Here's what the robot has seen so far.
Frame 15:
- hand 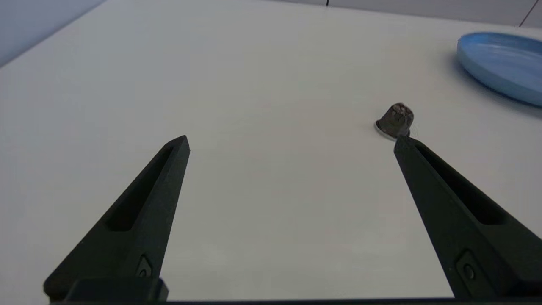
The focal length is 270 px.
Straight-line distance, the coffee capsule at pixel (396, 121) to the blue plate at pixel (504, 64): 30.2 cm.
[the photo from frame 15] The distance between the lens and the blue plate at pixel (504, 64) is 41.9 cm.
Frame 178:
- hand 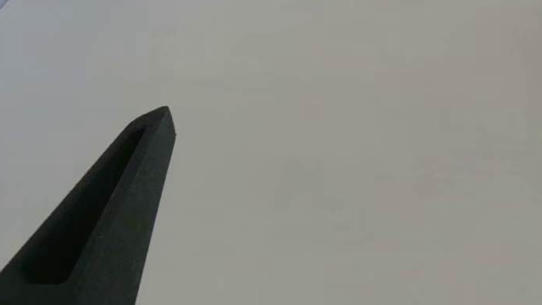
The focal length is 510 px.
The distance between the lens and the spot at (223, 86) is 42.1 cm.
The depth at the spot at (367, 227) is 29.6 cm.
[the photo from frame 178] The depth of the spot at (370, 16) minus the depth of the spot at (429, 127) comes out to 12.5 cm.
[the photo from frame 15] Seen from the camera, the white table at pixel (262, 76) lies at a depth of 34.3 cm.
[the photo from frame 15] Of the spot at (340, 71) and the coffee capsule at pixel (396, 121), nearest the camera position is the coffee capsule at pixel (396, 121).
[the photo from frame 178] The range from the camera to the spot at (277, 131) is 37.1 cm.
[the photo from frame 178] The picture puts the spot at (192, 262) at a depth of 29.7 cm.
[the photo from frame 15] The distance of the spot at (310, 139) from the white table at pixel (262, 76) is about 12.5 cm.
